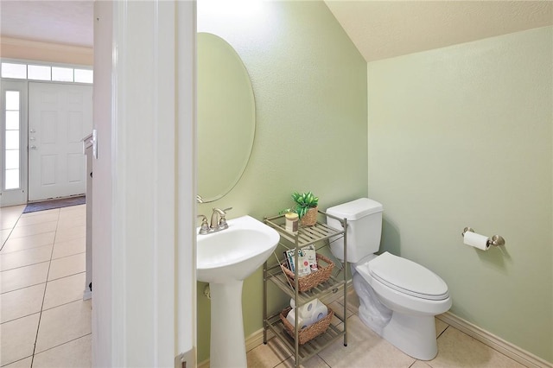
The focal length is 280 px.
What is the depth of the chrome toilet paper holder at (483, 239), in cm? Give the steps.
Edge pixels: (461, 234), (504, 245)
Actual size ≈ 27.1 cm
Size in pixels = √((504 − 461)² + (245 − 234)²) = 44 px
Distance from the camera = focal length × actual size ÷ size in pixels = 280 × 27.1 ÷ 44 = 172.5 cm
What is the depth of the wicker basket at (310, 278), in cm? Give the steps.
Edge pixels: (287, 279), (334, 265)
Actual size ≈ 29.7 cm
Size in pixels = √((334 − 287)² + (279 − 265)²) = 49 px
Distance from the camera = focal length × actual size ÷ size in pixels = 280 × 29.7 ÷ 49 = 169.7 cm
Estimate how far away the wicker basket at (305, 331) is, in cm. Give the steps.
Edge pixels: (279, 315), (333, 315)
Actual size ≈ 33.5 cm
Size in pixels = 333 − 279 = 54 px
Distance from the camera = focal length × actual size ÷ size in pixels = 280 × 33.5 ÷ 54 = 173.7 cm
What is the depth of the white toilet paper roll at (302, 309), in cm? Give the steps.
Edge pixels: (290, 305), (313, 305)
Actual size ≈ 14.6 cm
Size in pixels = 313 − 290 = 23 px
Distance from the camera = focal length × actual size ÷ size in pixels = 280 × 14.6 ÷ 23 = 177.7 cm
